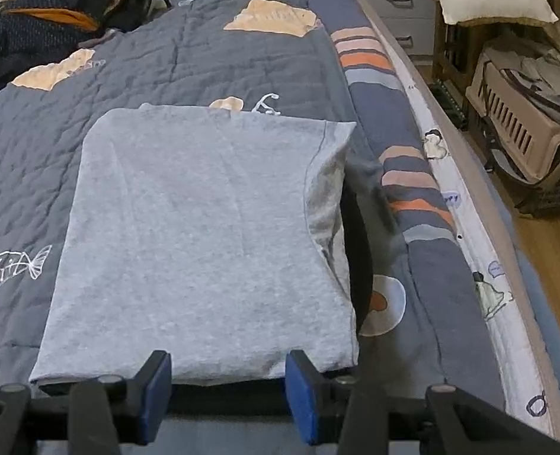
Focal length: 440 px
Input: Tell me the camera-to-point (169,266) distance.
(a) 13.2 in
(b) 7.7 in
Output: a
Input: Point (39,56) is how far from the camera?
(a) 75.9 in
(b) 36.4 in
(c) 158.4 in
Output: b
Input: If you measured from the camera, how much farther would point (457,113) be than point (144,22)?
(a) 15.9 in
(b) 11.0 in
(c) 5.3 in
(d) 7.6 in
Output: b
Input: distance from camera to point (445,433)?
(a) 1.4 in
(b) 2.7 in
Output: b
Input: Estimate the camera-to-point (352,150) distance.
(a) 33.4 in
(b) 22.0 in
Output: b
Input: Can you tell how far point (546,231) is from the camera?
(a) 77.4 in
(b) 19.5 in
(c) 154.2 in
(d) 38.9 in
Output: d
